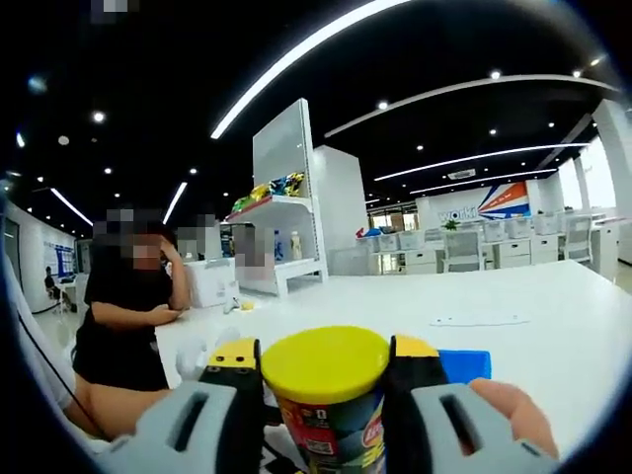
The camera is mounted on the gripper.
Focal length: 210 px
How much distance separates the camera from the spot at [330, 192]?
A) 1.49m
B) 2.92m
B
Of the spot at [413, 281] and the spot at [355, 323], which is a longer way from the camera?
A) the spot at [413, 281]
B) the spot at [355, 323]
A
Is the spot at [370, 186] in front of the spot at [388, 108], as seen from the camera?
A) Yes
B) No
B
Estimate how far from the lens the spot at [351, 256] is.
A) 2.45m
B) 5.25m
A
What depth would a depth sensor at the camera report for the spot at [334, 256]?
A) 2.35m
B) 1.09m
A
Any idea how far the spot at [334, 256] is from the spot at [388, 108]?
A) 1.37m
B) 0.88m
C) 0.57m
D) 2.13m
D
